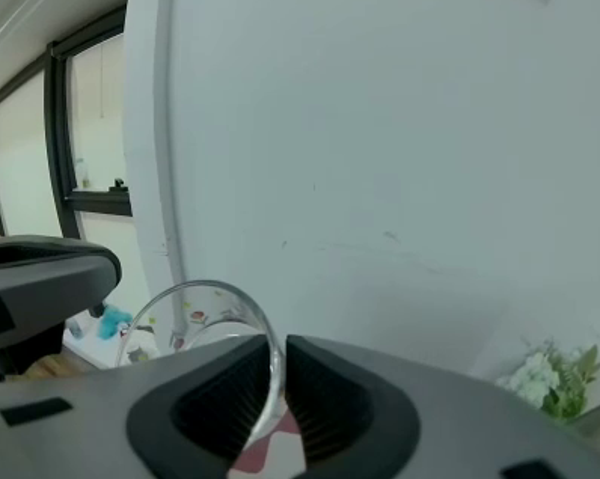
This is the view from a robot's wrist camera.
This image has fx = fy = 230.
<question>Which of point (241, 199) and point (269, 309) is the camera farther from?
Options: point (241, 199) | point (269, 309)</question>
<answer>point (269, 309)</answer>
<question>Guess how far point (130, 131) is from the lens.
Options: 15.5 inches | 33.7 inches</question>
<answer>15.5 inches</answer>
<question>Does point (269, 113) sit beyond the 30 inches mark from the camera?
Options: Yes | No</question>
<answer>No</answer>
